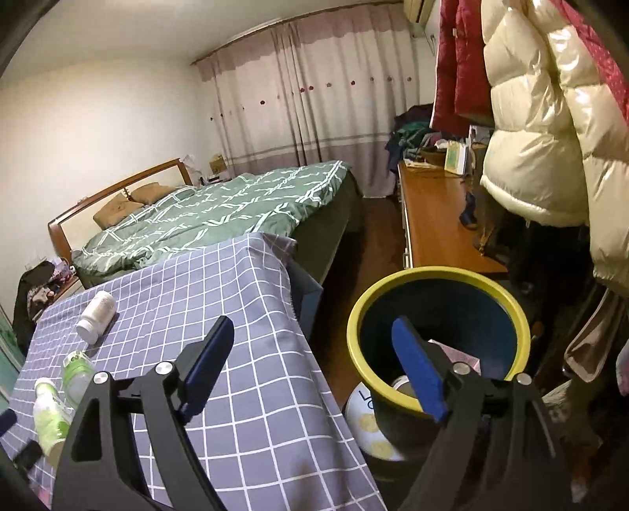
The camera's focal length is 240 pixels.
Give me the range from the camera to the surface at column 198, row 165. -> It's about 2995 millimeters away.
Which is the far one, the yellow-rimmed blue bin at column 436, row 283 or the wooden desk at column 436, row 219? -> The wooden desk lies farther out.
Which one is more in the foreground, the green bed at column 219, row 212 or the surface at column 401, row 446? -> The closer one is the surface at column 401, row 446.
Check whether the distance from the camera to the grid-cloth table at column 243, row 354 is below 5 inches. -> No.
